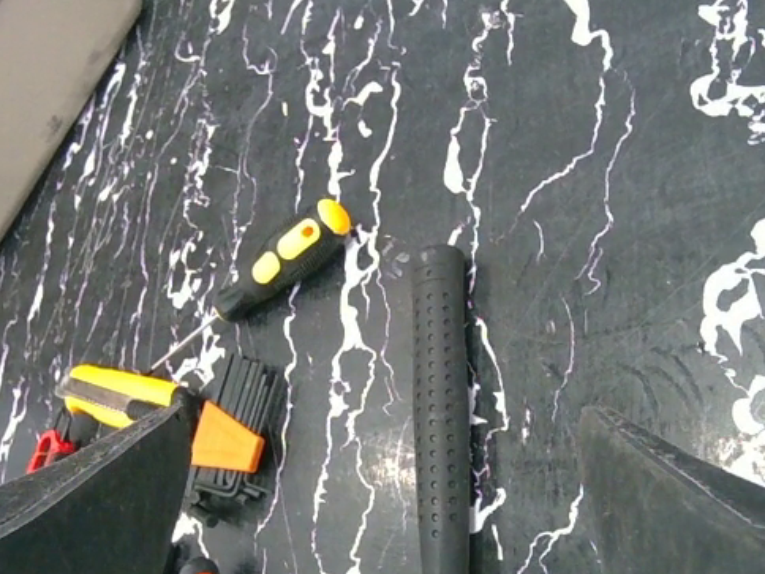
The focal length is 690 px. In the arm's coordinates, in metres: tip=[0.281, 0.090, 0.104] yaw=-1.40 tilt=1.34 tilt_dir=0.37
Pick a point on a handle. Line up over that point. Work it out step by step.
Handle: pixel (441, 413)
Spot straight below the gripper: (568, 480)
Gap right in the picture ≈ -0.039 m
Gap up in the picture ≈ 0.026 m
Picture right, in the arm's axes = (cos(yaw), sin(yaw)) = (cos(-1.40), sin(-1.40)) = (0.170, -0.985)
Picture up, in the arm's axes = (-sin(yaw), cos(yaw)) = (0.985, 0.170)
Move = gap right * picture right + gap up * picture up = -0.039 * (0.170, -0.985) + 0.026 * (0.985, 0.170) = (0.019, 0.043) m
Target = tip + move = (0.281, 0.090) + (0.019, 0.043) = (0.300, 0.133) m
Length of the move = sqrt(0.019^2 + 0.043^2) = 0.047 m
Lined up before moving (within 0.02 m)? 0.047 >= 0.02, so no
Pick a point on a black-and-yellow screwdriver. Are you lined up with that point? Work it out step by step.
Black-and-yellow screwdriver: pixel (307, 239)
Spot straight below the gripper: (568, 480)
Gap right in the picture ≈ -0.097 m
Gap up in the picture ≈ 0.111 m
Picture right, in the arm's axes = (cos(yaw), sin(yaw)) = (cos(-1.40), sin(-1.40)) = (0.170, -0.985)
Picture up, in the arm's axes = (-sin(yaw), cos(yaw)) = (0.985, 0.170)
Move = gap right * picture right + gap up * picture up = -0.097 * (0.170, -0.985) + 0.111 * (0.985, 0.170) = (0.093, 0.114) m
Target = tip + move = (0.281, 0.090) + (0.093, 0.114) = (0.374, 0.204) m
Length of the move = sqrt(0.093^2 + 0.114^2) = 0.147 m
Lined up (within 0.02 m)? 0.147 >= 0.02, so no
